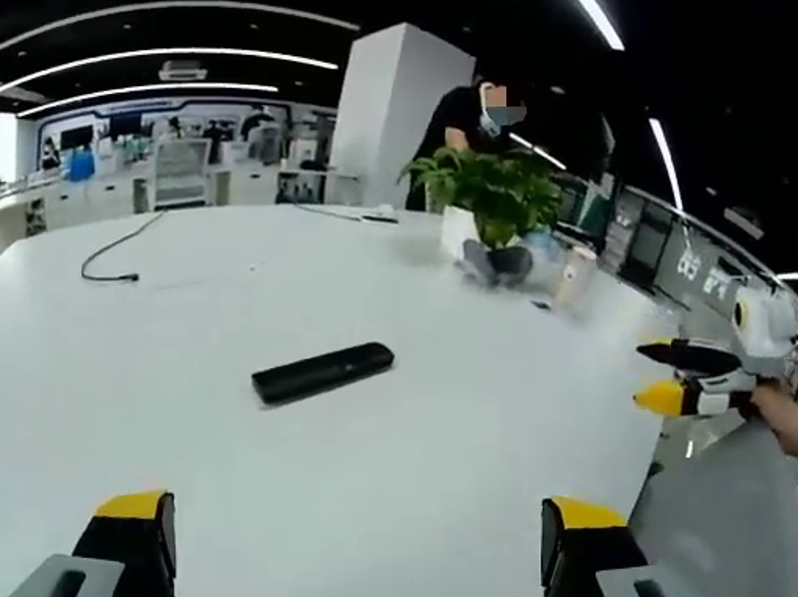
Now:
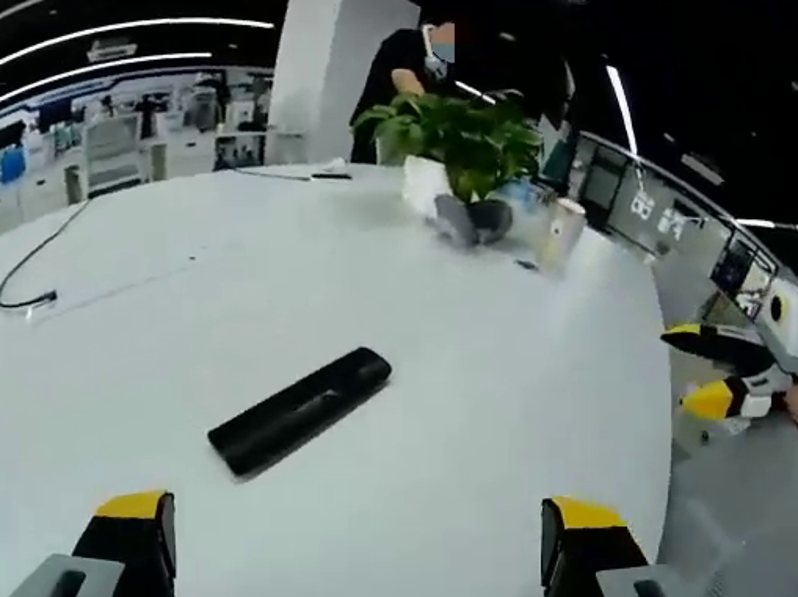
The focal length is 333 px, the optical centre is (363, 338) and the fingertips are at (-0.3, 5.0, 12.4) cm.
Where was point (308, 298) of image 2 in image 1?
[342, 307]
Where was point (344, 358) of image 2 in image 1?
[361, 346]
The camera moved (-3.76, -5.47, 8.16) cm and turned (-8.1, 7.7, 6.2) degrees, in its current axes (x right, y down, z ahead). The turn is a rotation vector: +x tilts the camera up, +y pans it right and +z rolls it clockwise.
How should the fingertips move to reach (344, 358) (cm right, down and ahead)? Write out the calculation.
In image 1: (361, 346)
Lens distortion: small
Corrected for the turn = (361, 346) rotated by (8.1, -7.7, -6.2) degrees = (314, 301)
Disparity in y = 301 - 358 = -57 px
Pixels from centre = 301 - 338 = -37 px
Depth = (focal length * move down - pixels from centre * move ahead) / disparity = (333 * (-5.47) - (-37) * 8.16) / (-57) = (-1821.51 - (-301.92)) / (-57) = -1519.59 / (-57) = 26.7 cm
Right of the camera = (x - centre x) * depth / focal length = (344 - 363) * 26.7 / 333 = -1.5 cm
Down from the camera = (y - centre y) * depth / focal length = (358 - 338) * 26.7 / 333 = 1.6 cm
Offset = (right, down, depth) - fingertips = (-1.5, 1.6, 26.7) - (-0.3, 5.0, 12.4) = (-1.2, -3.4, 14.3) cm
Between the fingers? no
